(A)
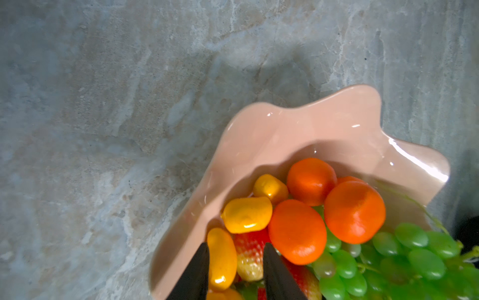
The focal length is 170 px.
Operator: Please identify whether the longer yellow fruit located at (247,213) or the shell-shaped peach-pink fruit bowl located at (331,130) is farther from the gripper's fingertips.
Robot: shell-shaped peach-pink fruit bowl
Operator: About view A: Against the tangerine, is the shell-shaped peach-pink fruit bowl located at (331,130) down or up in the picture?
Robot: up
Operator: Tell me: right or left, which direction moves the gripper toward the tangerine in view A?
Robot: right
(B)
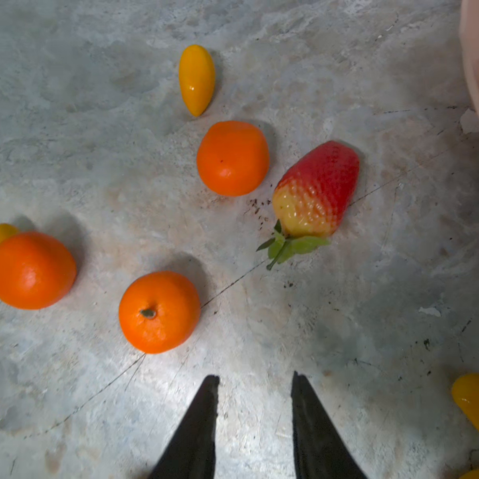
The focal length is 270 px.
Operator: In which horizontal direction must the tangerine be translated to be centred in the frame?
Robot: right
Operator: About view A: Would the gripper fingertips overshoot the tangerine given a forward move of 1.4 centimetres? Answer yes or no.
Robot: No.
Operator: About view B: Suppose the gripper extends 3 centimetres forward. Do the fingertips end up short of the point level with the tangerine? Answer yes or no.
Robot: Yes.
